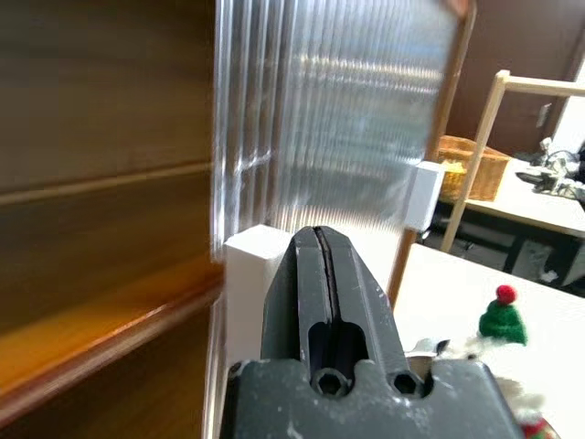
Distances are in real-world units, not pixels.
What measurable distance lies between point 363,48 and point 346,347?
14.3 centimetres

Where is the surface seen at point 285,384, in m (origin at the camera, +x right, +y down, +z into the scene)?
(-0.001, 0.026, 0.056)

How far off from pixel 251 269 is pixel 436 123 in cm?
26.4

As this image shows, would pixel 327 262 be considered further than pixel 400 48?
No

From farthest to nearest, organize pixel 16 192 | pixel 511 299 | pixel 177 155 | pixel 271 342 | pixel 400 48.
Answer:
1. pixel 511 299
2. pixel 400 48
3. pixel 177 155
4. pixel 16 192
5. pixel 271 342

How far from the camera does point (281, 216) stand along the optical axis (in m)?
0.151

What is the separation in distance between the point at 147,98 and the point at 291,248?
0.272 feet

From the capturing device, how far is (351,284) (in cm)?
7.6

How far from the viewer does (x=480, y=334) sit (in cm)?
26.3

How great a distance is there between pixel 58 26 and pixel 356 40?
0.112m

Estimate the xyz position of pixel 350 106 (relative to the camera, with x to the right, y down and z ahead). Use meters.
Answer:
(0.027, -0.056, 0.174)

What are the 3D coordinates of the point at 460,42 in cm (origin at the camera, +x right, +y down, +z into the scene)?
(14.3, -15.5, 30.8)

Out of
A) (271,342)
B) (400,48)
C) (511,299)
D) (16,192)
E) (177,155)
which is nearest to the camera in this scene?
(271,342)

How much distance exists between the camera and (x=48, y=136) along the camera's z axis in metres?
0.110

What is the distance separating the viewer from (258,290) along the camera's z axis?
114 mm

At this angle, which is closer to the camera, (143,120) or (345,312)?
(345,312)

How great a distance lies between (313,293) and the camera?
0.242 ft

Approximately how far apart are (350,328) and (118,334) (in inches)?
4.09

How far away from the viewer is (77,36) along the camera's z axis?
10.9 cm

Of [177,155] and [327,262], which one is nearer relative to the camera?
[327,262]

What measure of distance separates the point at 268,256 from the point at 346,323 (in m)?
0.047

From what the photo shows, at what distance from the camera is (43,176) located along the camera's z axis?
112mm

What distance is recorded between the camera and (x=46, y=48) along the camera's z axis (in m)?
0.104
